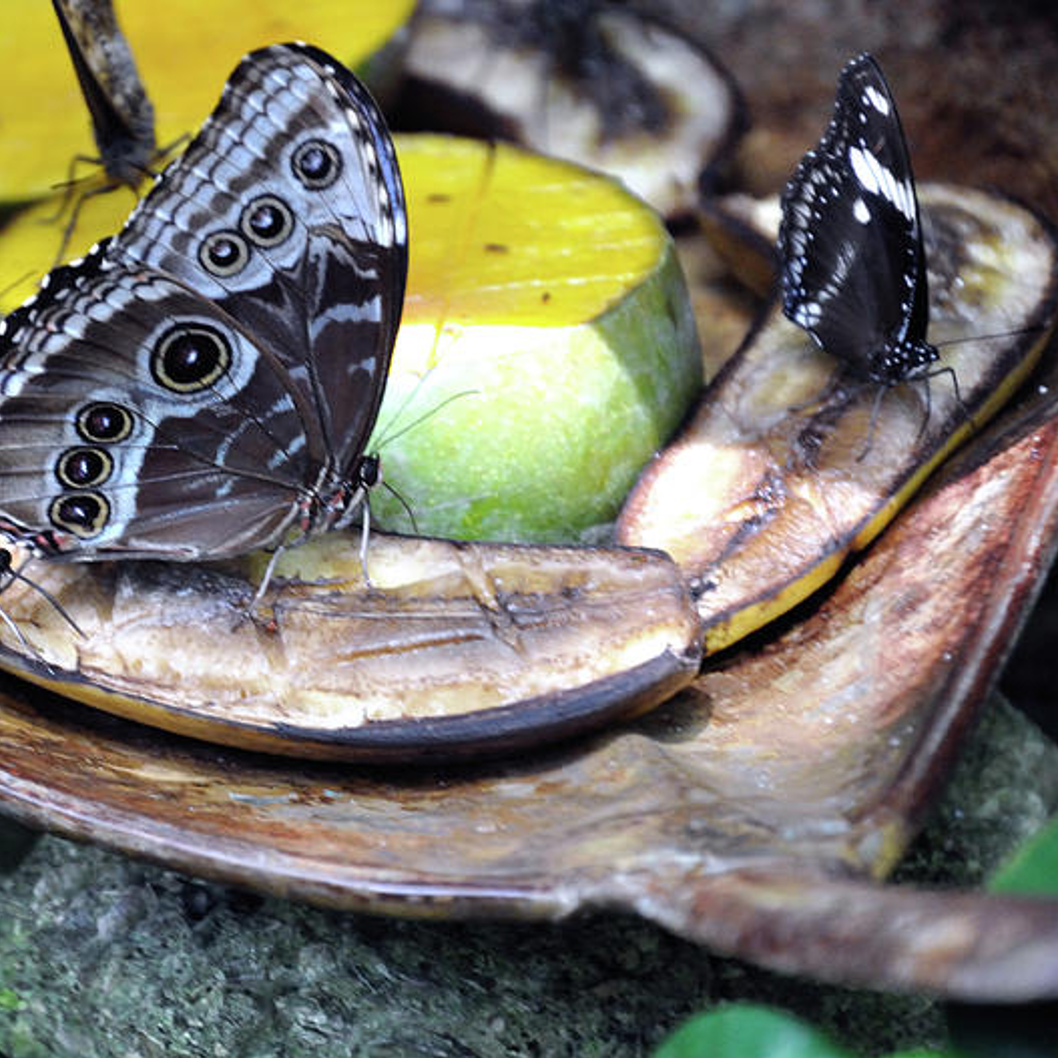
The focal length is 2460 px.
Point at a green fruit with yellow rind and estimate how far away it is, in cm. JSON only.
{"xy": [490, 340], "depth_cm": 39.3}
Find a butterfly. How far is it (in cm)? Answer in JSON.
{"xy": [201, 342], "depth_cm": 36.5}
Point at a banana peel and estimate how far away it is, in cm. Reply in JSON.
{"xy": [360, 647], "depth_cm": 36.2}
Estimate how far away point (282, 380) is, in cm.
36.9
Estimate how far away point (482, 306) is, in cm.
39.8
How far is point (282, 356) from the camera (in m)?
0.371
